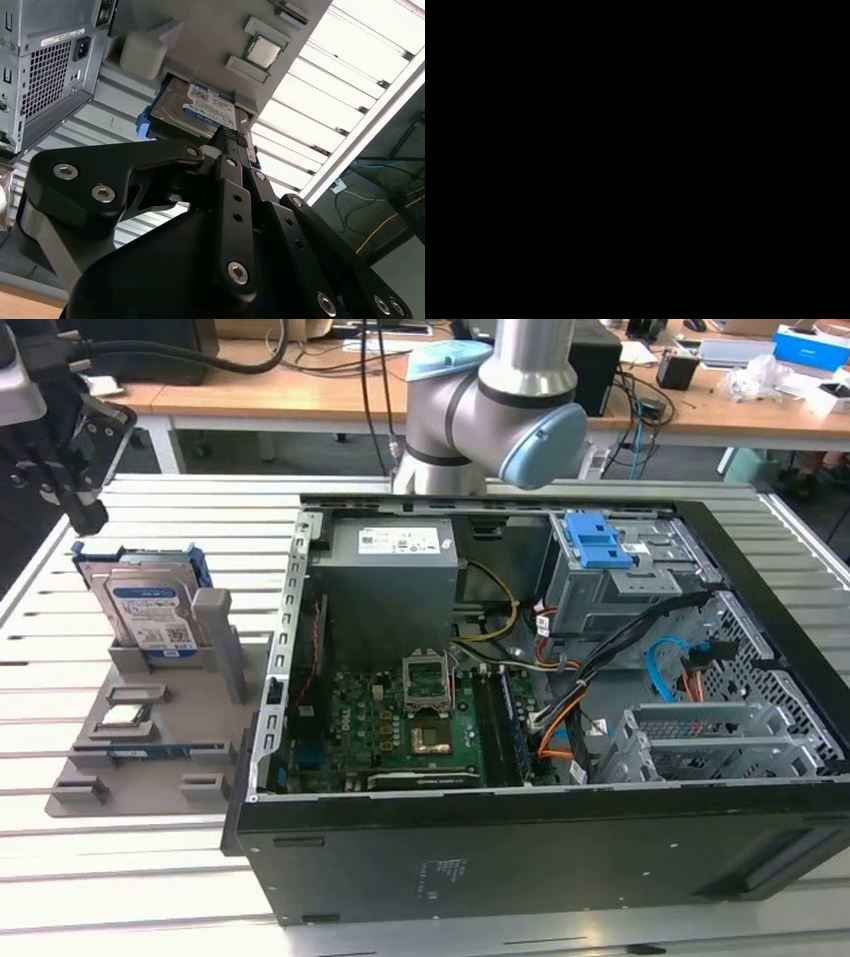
**Distance of the disk at pixel (x=196, y=107) from the lens? I need it in cm.**
26.7 cm

**Measure how far pixel (x=405, y=228) and the disk at pixel (x=196, y=107) are from each other. I need it in cm.**
183.8 cm

**Please give distance of pixel (x=73, y=69) from pixel (x=208, y=202). I need it in cm.**
28.4 cm

**Which has more distance from the camera: pixel (x=232, y=31) or pixel (x=405, y=216)?**
pixel (x=405, y=216)

**distance camera pixel (x=405, y=228)
I need it in cm.**
158.0 cm

